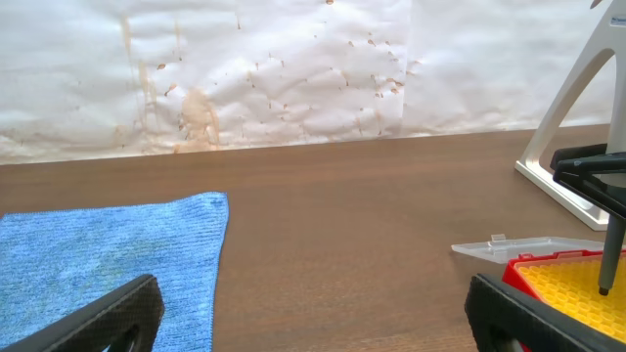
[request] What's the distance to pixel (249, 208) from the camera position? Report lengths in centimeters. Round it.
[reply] about 44 centimeters
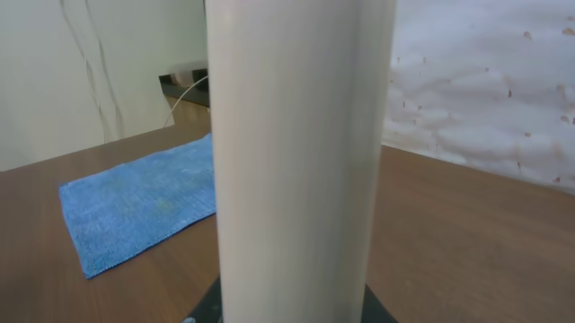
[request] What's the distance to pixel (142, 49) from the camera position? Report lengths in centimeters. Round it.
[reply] about 146 centimeters
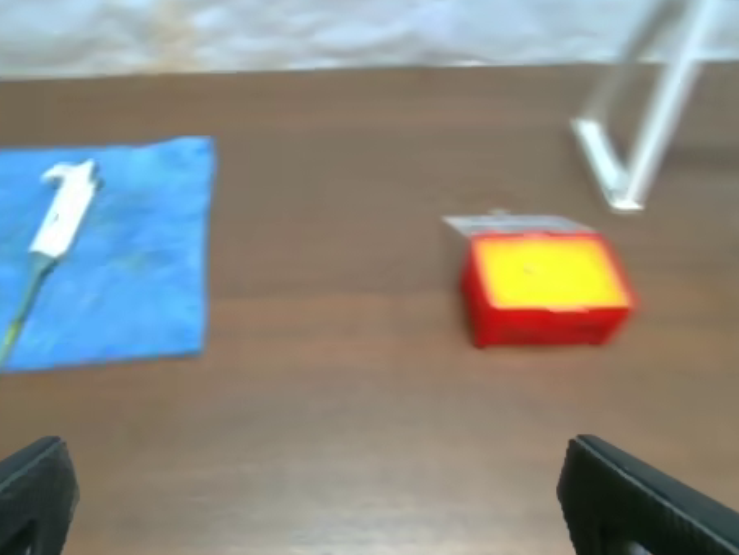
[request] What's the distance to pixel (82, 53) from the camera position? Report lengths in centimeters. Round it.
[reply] about 70 centimeters
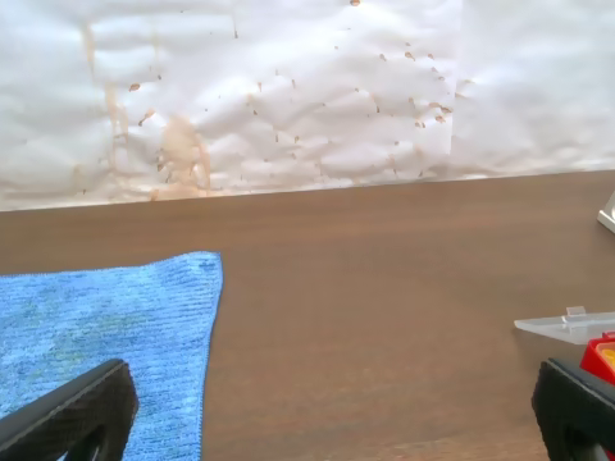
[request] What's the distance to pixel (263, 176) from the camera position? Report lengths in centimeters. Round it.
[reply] about 61 centimeters
